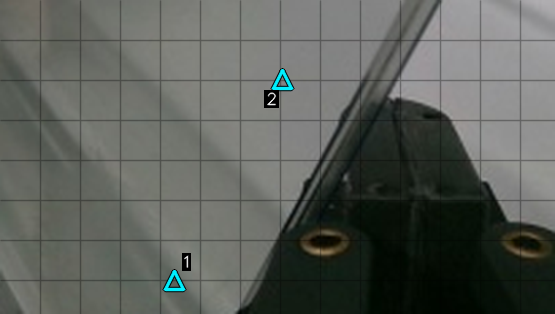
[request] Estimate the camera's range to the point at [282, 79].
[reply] 7.3 in
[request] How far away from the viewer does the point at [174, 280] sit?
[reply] 6.3 in
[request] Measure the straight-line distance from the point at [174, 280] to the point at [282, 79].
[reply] 2.7 in
